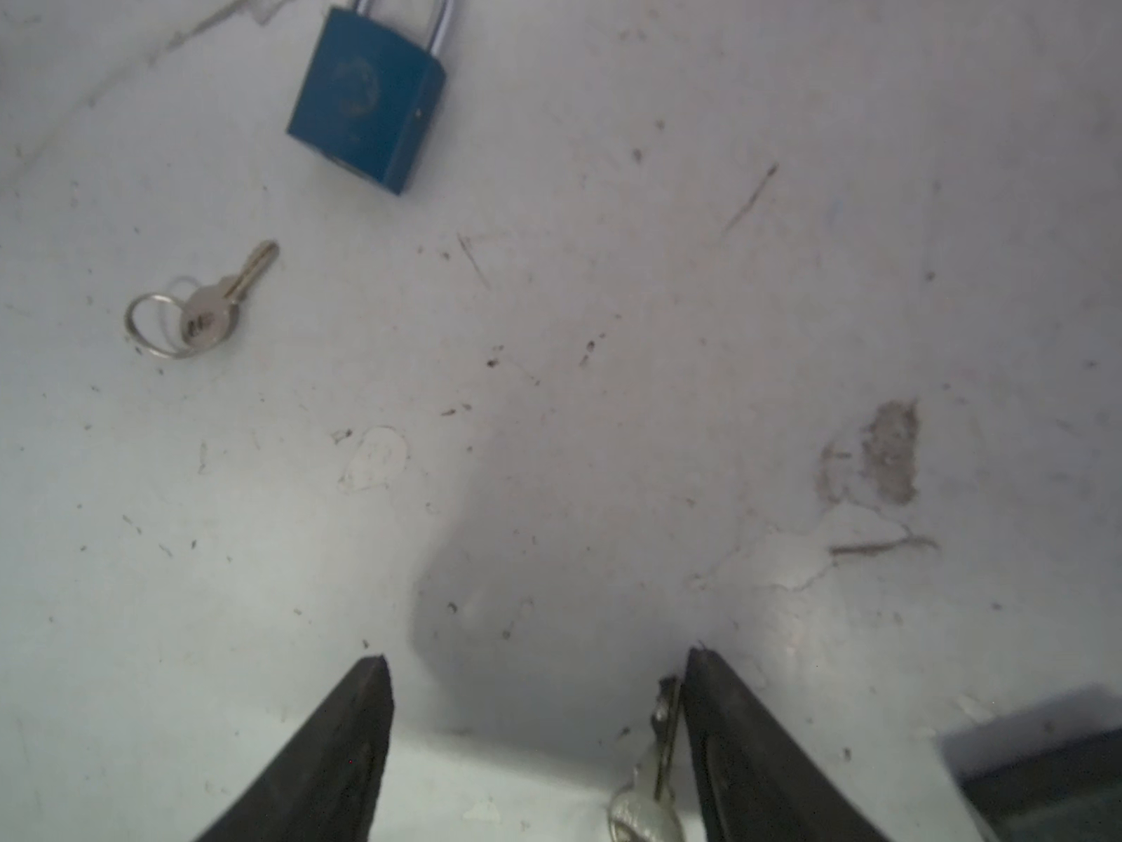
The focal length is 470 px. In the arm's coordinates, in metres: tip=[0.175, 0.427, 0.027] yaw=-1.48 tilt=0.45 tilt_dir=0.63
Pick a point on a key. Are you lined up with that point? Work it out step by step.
Key: at (645, 814)
Going straight down, the gripper lands at: (536, 649)
Offset right in the picture ≈ 0.023 m
Offset up in the picture ≈ -0.031 m
Picture right, in the arm's axes = (cos(yaw), sin(yaw)) = (cos(-1.48), sin(-1.48)) = (0.091, -0.996)
Picture up, in the arm's axes = (-sin(yaw), cos(yaw)) = (0.996, 0.091)
Move = offset right * picture right + offset up * picture up = 0.023 * (0.091, -0.996) + (-0.031) * (0.996, 0.091) = (-0.029, -0.026) m
New position = tip + move = (0.175, 0.427) + (-0.029, -0.026) = (0.146, 0.401) m
Length of the move = sqrt((-0.029)^2 + (-0.026)^2) = 0.039 m
Lined up (within 0.02 m)? 0.039 >= 0.02, so no
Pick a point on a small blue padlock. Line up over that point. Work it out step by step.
Small blue padlock: at (374, 83)
Going straight down, the gripper lands at: (536, 649)
Offset right in the picture ≈ -0.029 m
Offset up in the picture ≈ 0.108 m
Picture right, in the arm's axes = (cos(yaw), sin(yaw)) = (cos(-1.48), sin(-1.48)) = (0.091, -0.996)
Picture up, in the arm's axes = (-sin(yaw), cos(yaw)) = (0.996, 0.091)
Move = offset right * picture right + offset up * picture up = -0.029 * (0.091, -0.996) + 0.108 * (0.996, 0.091) = (0.105, 0.039) m
New position = tip + move = (0.175, 0.427) + (0.105, 0.039) = (0.280, 0.466) m
Length of the move = sqrt(0.105^2 + 0.039^2) = 0.112 m
Lined up already (within 0.02 m)? 0.112 >= 0.02, so no
